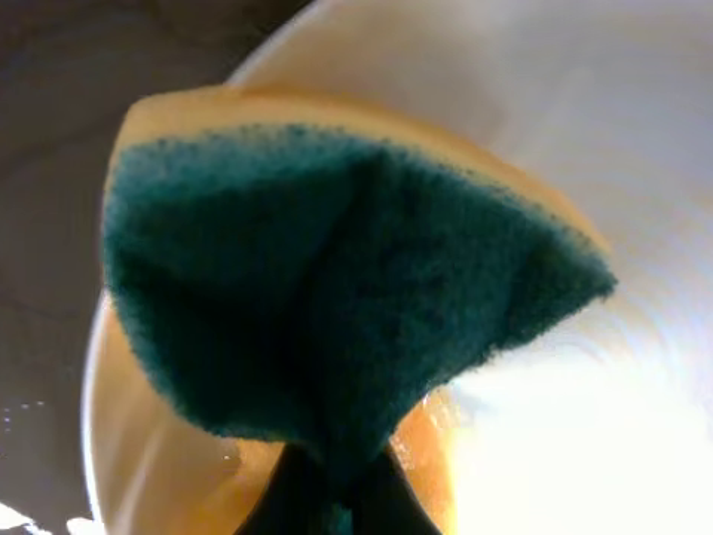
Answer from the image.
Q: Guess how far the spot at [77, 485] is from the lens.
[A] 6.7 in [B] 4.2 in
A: B
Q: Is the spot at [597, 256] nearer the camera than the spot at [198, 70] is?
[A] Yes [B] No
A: B
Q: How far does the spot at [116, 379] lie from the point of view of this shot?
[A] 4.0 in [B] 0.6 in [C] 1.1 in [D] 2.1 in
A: A
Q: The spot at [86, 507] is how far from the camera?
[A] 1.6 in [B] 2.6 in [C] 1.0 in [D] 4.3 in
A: D
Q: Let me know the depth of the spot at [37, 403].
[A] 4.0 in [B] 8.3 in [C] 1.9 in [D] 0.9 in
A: A
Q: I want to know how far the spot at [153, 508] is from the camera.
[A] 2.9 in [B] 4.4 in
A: B
